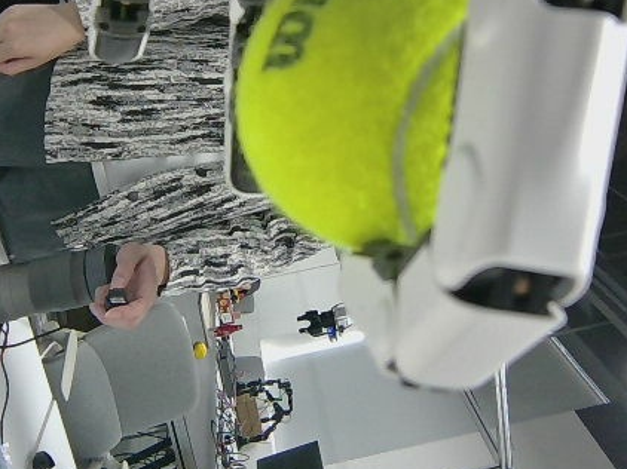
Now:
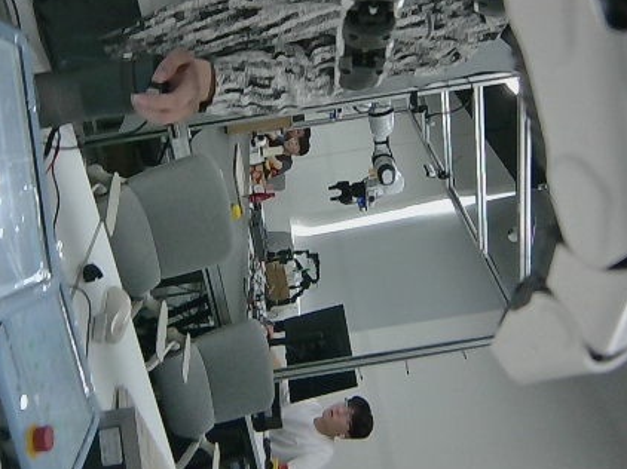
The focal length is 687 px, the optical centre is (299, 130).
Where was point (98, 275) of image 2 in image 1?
[49, 464]
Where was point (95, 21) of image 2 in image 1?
[48, 199]
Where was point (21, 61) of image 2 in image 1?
out of view
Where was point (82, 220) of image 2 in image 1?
[32, 405]
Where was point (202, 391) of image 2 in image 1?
out of view
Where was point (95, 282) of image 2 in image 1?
out of view
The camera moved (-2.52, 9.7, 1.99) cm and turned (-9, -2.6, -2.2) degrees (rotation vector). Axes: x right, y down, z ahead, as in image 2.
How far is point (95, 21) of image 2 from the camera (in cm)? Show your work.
Same point in image 1: (48, 199)
Lens distortion: small
With the camera's turn undone = (48, 199) rotated by (9, 2.6, 2.2) degrees = (83, 82)
Shift in y = 82 - 21 = 61 px
Pixels from centre = 82 - 130 = -48 px
Depth = (focal length * move down - pixels from centre * move ahead) / shift = (687 * 9.7 - (-48) * 1.99) / 61 = (6663.9 - (-95.52)) / 61 = 6759.42 / 61 = 110.8 cm
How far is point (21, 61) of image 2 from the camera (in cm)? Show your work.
Same point in image 1: out of view, so can't triangulate
Depth: about 78.1 cm
